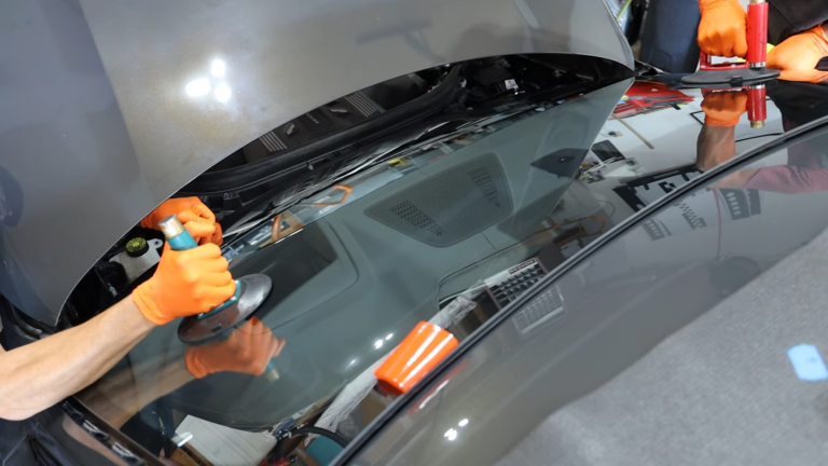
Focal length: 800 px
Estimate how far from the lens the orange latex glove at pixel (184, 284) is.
about 1.12 meters
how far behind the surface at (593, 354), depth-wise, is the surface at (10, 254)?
about 0.35 meters
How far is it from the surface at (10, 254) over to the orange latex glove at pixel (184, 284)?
about 0.37 meters
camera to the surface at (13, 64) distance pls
about 1.24 meters
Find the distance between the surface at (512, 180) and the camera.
about 1.26 meters
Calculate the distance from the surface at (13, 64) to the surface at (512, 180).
about 0.80 meters
